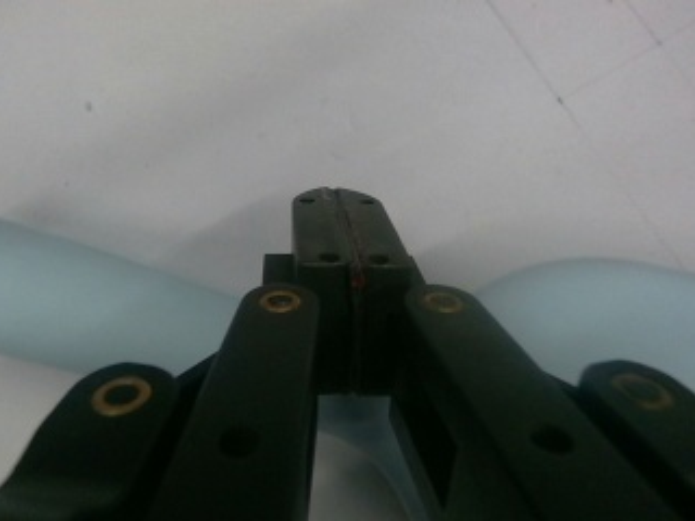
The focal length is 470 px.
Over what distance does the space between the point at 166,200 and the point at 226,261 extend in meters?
0.023

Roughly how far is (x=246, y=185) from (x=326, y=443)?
67 mm

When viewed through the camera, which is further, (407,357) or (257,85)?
(257,85)

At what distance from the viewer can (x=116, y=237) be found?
0.120m

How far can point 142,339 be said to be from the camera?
101mm

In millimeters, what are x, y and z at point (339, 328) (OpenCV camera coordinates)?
(-2, 12, 83)

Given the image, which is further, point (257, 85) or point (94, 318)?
point (257, 85)

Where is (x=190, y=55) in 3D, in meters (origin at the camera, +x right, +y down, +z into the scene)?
(-0.044, -0.057, 0.126)

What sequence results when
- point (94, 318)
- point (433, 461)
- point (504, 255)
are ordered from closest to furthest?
point (433, 461)
point (94, 318)
point (504, 255)

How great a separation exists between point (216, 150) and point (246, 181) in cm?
1.2

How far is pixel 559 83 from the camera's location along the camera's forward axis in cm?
12.7

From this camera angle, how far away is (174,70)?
125 millimetres

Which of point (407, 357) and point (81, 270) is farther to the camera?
point (81, 270)

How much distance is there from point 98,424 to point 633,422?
2.54 inches

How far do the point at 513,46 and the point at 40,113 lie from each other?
0.427 feet

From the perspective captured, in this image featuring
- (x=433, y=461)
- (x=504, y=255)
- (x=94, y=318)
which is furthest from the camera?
(x=504, y=255)

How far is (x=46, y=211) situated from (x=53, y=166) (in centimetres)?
1.3

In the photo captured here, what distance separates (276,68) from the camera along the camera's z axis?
126mm

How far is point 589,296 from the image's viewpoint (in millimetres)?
110

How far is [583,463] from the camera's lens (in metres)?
0.051

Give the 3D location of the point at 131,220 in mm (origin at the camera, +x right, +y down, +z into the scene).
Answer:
(-57, -11, 120)

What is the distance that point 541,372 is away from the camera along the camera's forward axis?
65mm

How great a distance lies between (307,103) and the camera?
125 mm
